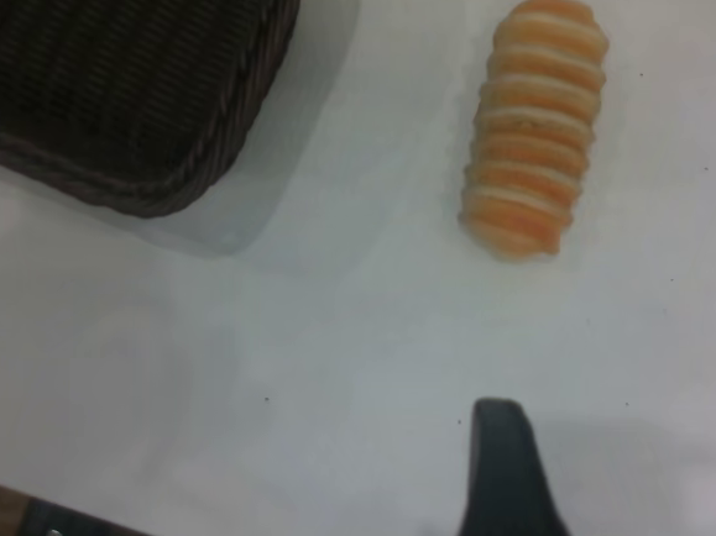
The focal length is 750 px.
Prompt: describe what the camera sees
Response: A ridged orange-brown bread roll lies on a white surface, with part of a dark woven basket at the top left and a dark gripper finger at the bottom edge.

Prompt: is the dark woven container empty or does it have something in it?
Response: The part of it that's in view looks empty.

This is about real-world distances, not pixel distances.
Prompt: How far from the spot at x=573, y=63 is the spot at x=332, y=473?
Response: Best guess: 255 mm.

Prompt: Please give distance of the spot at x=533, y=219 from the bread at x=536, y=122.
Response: I get 52 mm.

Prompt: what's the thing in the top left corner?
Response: a dark brown woven basket

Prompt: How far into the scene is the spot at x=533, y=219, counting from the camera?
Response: 386 mm.

